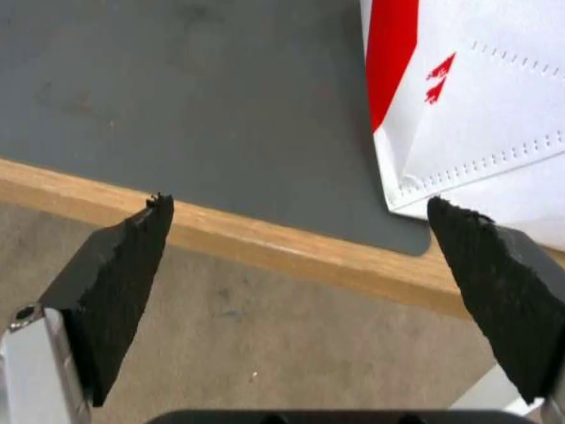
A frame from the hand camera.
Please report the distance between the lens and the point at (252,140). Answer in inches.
10.7 inches
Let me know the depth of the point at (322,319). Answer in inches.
39.1 inches
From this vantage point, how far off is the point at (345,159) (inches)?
10.8 inches
